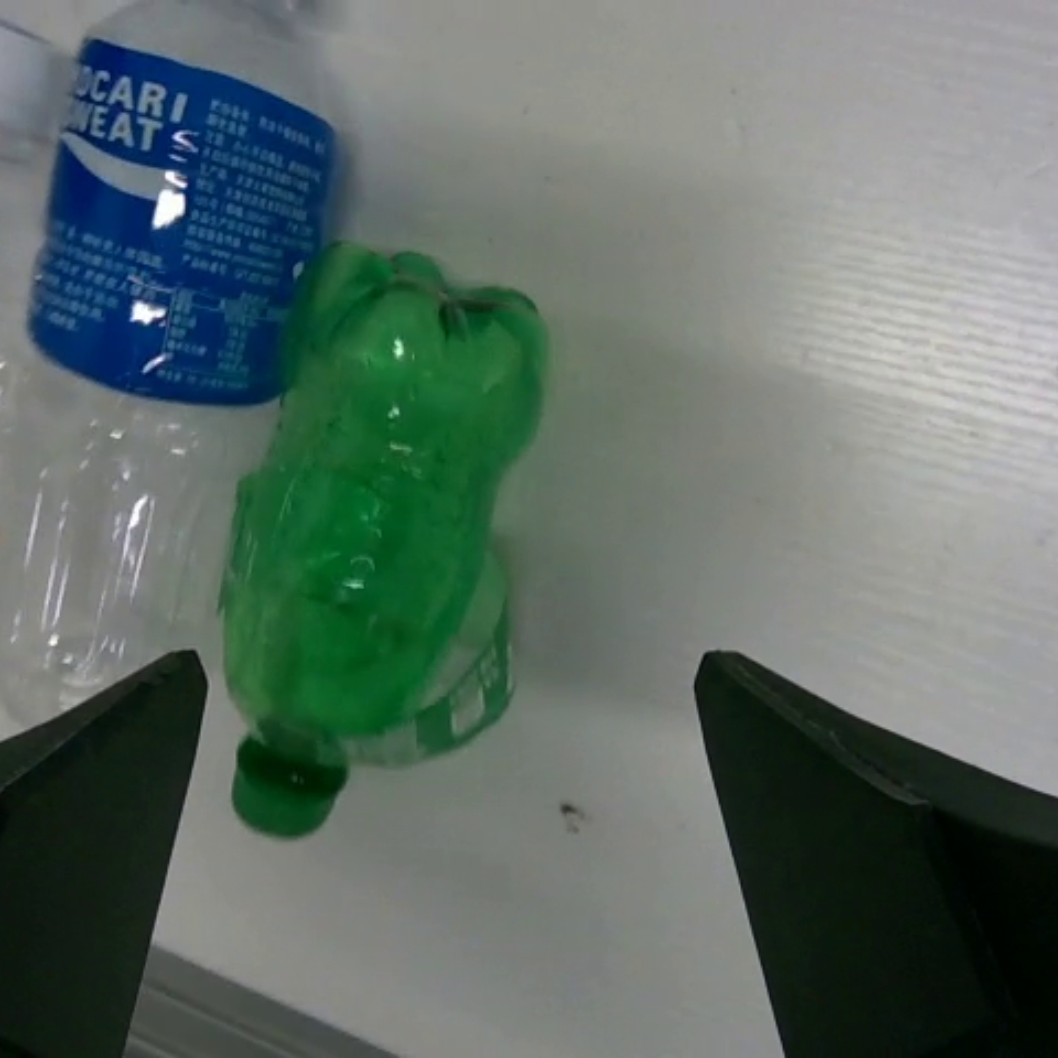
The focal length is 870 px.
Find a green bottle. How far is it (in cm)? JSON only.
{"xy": [366, 627], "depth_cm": 20.1}
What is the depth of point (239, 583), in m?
0.214
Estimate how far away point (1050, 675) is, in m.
0.207
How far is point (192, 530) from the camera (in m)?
0.249
